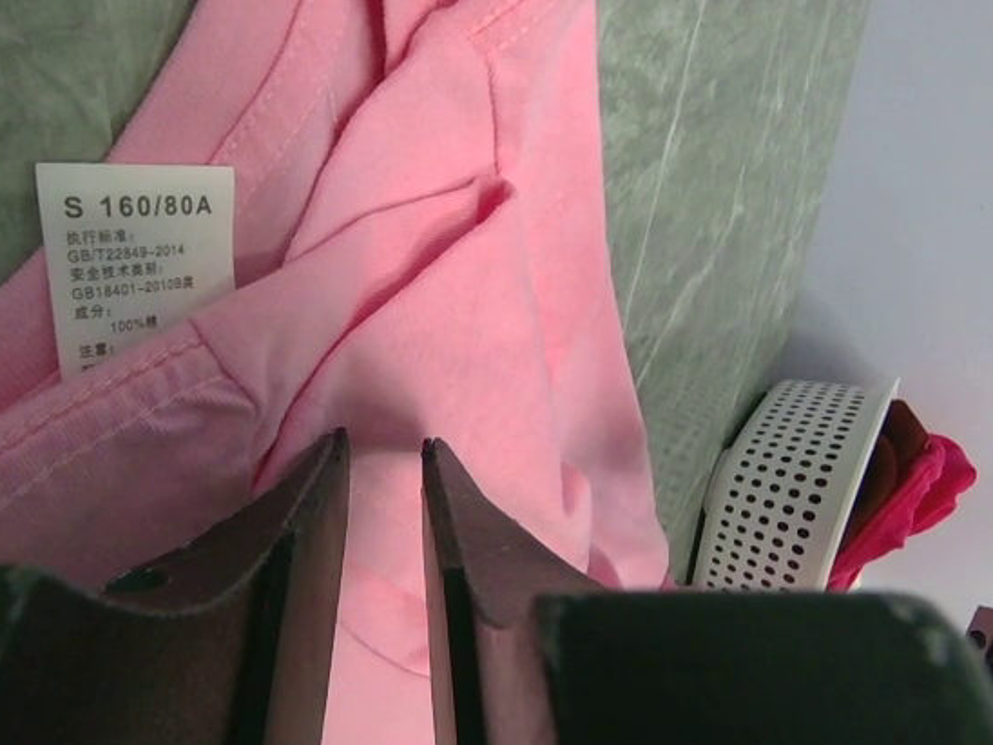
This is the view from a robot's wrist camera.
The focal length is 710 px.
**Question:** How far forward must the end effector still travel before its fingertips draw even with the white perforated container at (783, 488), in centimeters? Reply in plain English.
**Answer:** In the pointing direction, the distance still to close between the jaws and the white perforated container at (783, 488) is 15.8 cm.

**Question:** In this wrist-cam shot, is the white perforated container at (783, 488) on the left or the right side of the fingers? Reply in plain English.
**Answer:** To line up with the white perforated container at (783, 488), the gripper must shift right.

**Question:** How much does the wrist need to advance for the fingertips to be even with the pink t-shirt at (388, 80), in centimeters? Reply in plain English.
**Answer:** Counting only the direction the gripper points, the pink t-shirt at (388, 80) is ahead of the jaw tips by 4.2 cm.

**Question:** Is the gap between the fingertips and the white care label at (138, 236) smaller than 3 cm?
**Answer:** nope

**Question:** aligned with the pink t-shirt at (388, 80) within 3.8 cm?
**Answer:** nope

